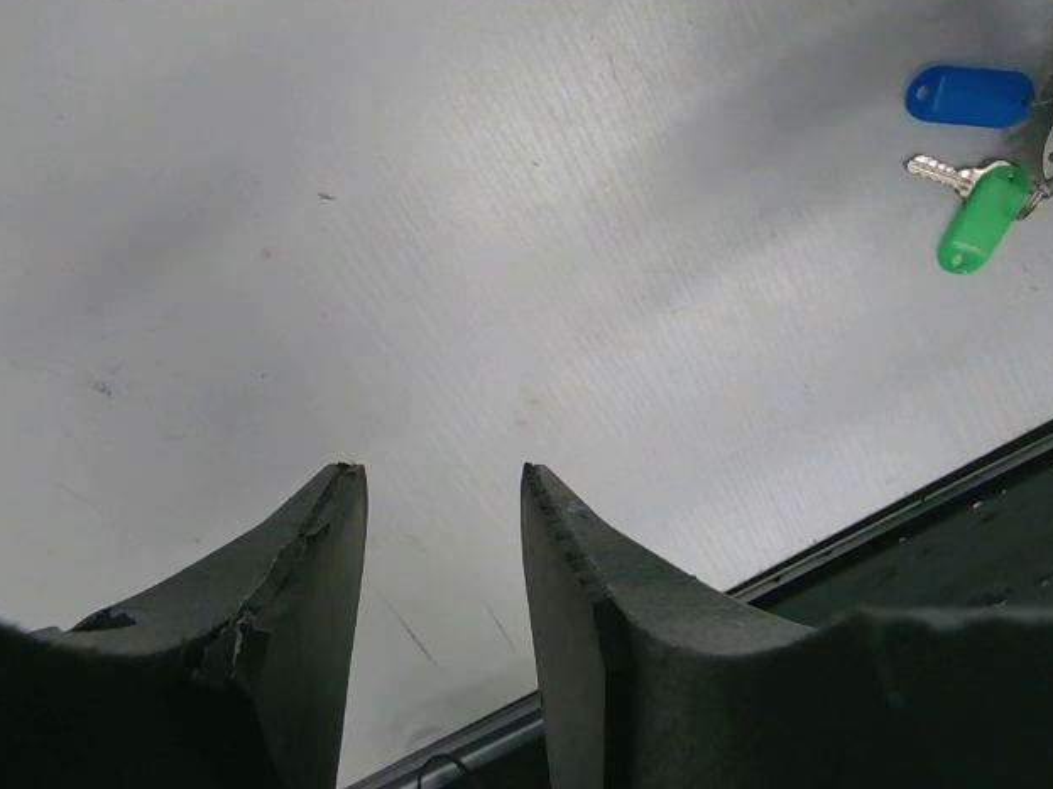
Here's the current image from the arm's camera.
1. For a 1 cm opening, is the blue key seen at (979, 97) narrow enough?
no
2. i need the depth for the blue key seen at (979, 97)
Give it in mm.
The blue key seen at (979, 97) sits about 295 mm away.
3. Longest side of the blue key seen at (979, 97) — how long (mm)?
Around 49 mm long.
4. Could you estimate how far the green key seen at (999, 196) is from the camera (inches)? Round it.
The depth is 12 in.
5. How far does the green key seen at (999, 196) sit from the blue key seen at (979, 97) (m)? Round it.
About 0.05 m apart.
